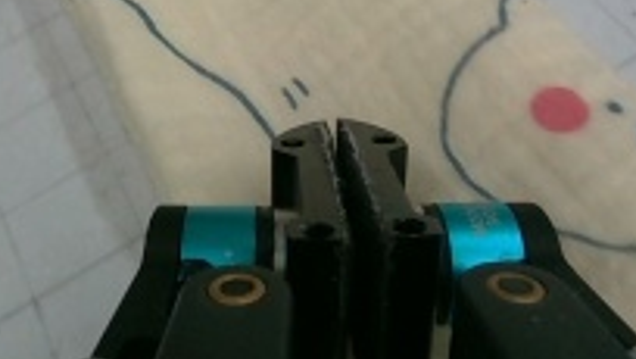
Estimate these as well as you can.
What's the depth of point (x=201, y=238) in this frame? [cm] approximately 7.7 centimetres
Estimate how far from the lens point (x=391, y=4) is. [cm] approximately 10.8 centimetres
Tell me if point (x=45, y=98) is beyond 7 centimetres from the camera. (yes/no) yes
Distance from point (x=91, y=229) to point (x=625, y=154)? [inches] approximately 3.5 inches
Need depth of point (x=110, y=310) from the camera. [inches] approximately 4.7 inches
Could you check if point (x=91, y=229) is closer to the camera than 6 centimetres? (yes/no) no
